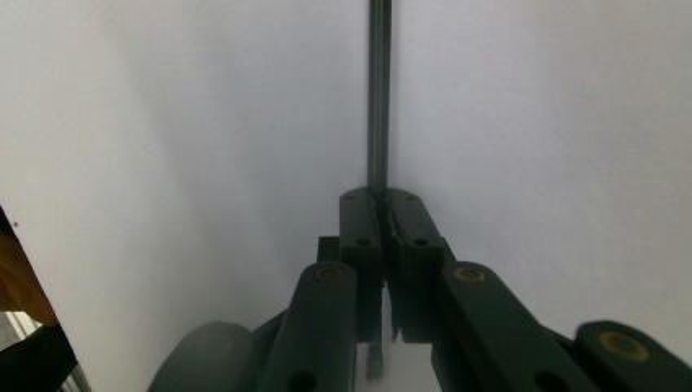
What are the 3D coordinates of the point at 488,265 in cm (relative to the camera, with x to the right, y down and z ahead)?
(4.5, 2.2, 11.1)

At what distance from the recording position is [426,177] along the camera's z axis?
106 millimetres

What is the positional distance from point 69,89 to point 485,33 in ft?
0.397

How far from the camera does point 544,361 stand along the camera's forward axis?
1.86 inches

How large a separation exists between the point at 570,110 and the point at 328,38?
0.233 feet

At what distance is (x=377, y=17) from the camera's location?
0.093 m

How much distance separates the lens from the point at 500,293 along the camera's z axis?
63mm

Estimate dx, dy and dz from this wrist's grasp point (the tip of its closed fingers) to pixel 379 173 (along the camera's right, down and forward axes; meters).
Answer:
(0.001, -0.012, -0.015)

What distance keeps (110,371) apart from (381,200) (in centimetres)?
11.9

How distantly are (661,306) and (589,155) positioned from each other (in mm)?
56

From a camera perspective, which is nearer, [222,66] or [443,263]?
[443,263]

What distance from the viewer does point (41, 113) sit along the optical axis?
0.107 metres

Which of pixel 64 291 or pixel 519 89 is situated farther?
pixel 64 291

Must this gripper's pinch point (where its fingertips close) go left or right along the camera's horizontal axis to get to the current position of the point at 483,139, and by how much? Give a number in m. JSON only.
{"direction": "right", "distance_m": 0.031}

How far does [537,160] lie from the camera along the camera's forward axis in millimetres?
103

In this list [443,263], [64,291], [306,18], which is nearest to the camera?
[443,263]

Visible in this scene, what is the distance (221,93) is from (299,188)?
0.036 meters

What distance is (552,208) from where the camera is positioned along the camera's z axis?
106 mm

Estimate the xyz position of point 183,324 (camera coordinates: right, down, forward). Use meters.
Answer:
(-0.056, 0.044, 0.122)

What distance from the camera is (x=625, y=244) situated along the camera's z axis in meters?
0.108

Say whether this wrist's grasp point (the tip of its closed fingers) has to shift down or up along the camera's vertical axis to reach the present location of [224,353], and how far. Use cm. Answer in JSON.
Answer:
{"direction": "down", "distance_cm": 1.7}

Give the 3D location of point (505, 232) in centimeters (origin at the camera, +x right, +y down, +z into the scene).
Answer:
(4.9, 1.1, 10.9)

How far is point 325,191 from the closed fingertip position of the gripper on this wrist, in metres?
0.017

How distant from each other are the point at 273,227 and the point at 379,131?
44 millimetres

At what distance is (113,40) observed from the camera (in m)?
0.101

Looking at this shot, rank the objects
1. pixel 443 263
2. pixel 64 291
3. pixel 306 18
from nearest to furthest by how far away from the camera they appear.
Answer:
pixel 443 263, pixel 306 18, pixel 64 291
